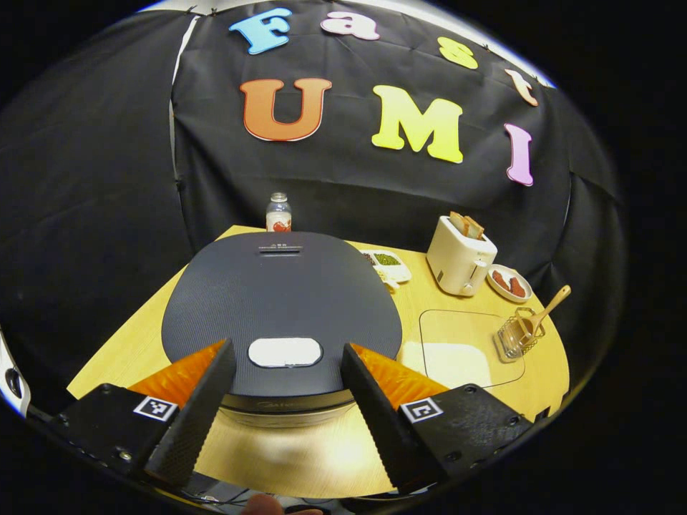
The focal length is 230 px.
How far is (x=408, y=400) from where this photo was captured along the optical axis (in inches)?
3.30

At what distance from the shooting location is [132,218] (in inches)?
20.40

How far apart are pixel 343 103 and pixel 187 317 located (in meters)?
0.773

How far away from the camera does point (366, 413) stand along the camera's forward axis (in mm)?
93

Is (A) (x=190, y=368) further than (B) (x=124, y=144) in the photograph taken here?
No

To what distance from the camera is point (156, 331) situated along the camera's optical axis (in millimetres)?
287

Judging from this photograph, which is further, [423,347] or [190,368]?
[423,347]

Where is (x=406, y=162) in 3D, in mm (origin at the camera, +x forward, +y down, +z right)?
(686, -353, 226)

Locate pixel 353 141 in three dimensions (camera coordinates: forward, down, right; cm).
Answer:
(65.0, -41.9, 5.2)

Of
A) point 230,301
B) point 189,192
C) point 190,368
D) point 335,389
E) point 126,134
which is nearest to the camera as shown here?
point 190,368

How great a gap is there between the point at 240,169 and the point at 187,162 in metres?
0.232

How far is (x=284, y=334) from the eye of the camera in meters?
0.159

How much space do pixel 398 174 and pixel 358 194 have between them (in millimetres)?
160

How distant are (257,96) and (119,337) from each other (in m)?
0.867

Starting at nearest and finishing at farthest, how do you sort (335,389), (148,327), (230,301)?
(335,389) < (230,301) < (148,327)

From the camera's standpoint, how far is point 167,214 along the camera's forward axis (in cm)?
67.1

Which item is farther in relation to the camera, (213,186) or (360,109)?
(213,186)

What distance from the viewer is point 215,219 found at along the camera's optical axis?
74.3 cm

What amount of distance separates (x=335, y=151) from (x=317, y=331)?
26.28 inches

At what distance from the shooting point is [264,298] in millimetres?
185

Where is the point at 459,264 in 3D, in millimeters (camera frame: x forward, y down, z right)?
(484, 17, 274)

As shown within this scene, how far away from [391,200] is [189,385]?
0.762 m

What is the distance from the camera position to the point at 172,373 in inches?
3.15
